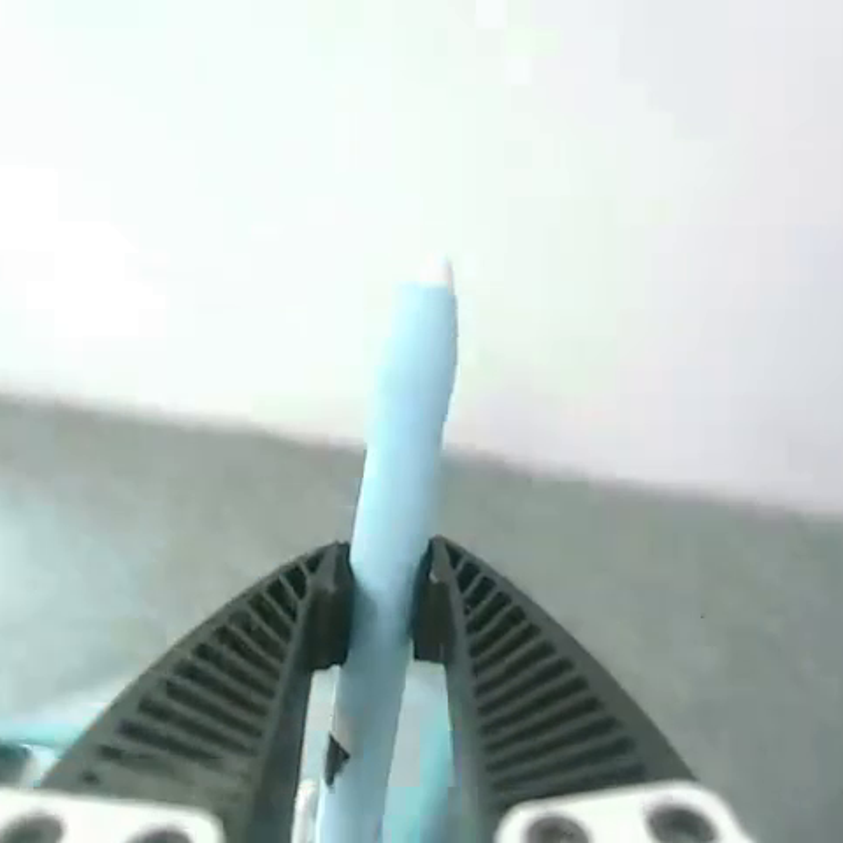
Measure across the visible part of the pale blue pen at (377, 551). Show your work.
True size ≈ 1.1 cm
Endpoints: (352, 548), (420, 558)
Size in the image = √((420 − 352)² + (558 − 548)²) = 69 px
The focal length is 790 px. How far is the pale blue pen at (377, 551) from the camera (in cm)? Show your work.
Distance = focal length × true size / size in the image = 790 × 1.1 / 69 = 12.6 cm
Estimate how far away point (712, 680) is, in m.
0.39
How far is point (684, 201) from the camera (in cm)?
39.3
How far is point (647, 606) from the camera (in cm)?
43.0
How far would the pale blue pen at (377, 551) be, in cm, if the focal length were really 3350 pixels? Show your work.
Distance = focal length × true size / size in the image = 3350 × 1.1 / 69 = 53.4 cm
